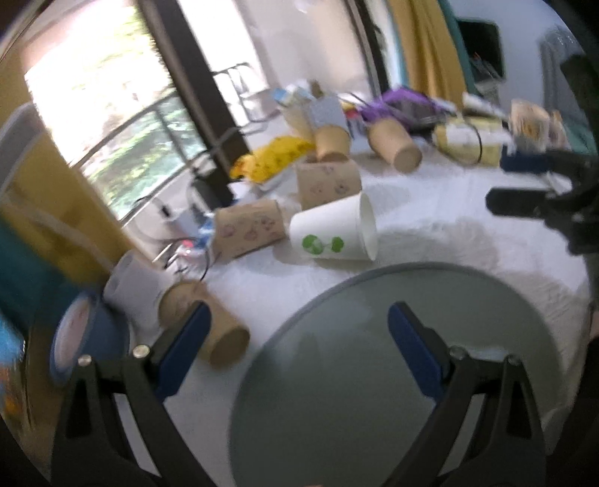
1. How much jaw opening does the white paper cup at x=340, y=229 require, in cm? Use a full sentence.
The white paper cup at x=340, y=229 is roughly 6.2cm across.
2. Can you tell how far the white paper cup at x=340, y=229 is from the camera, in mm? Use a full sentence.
The camera sees the white paper cup at x=340, y=229 at a depth of 234mm.
